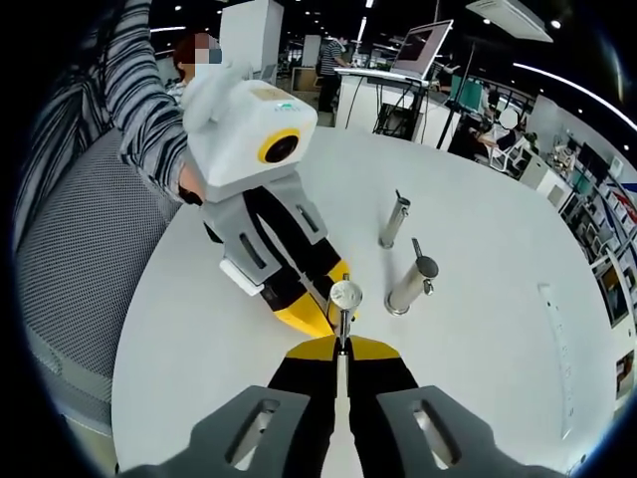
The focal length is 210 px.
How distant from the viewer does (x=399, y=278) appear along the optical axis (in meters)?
0.208

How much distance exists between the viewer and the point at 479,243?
0.861 feet

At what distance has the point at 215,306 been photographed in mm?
165

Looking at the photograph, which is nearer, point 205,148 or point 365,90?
point 205,148

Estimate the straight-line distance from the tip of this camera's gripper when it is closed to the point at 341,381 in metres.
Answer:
0.050

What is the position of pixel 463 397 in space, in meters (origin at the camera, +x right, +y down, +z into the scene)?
(0.122, 0.142, 0.126)

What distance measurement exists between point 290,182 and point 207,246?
12.5 centimetres

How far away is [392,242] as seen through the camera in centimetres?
23.0

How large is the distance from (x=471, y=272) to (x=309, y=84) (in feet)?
16.494

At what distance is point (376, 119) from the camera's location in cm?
172.7

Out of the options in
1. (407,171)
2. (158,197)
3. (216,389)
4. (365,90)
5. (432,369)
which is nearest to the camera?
(216,389)

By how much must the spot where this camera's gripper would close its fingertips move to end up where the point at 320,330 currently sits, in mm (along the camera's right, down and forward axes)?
(-11, -4, 8)

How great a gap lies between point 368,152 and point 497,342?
0.392 m

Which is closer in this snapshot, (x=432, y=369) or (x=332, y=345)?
(x=332, y=345)

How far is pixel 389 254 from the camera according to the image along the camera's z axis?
0.747ft

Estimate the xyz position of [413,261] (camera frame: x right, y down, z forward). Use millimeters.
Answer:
(93, 20, 226)

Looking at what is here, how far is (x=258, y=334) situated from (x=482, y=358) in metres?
0.220

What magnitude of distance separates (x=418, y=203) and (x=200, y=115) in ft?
0.987

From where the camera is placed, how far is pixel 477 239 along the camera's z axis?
0.267 m

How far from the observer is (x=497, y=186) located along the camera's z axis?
42.9 centimetres

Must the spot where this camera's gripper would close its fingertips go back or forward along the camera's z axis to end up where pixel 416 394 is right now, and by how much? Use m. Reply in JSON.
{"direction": "back", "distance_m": 0.074}

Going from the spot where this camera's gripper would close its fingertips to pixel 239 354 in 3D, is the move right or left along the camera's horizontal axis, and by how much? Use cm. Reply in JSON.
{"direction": "left", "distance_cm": 7.8}

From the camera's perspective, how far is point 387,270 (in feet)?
0.701

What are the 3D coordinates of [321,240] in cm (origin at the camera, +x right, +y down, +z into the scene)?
(-0.7, -0.3, 16.2)

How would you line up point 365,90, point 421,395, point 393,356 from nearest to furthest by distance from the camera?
point 421,395
point 393,356
point 365,90

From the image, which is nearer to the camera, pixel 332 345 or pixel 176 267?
pixel 332 345

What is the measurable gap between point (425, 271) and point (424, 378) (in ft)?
0.321
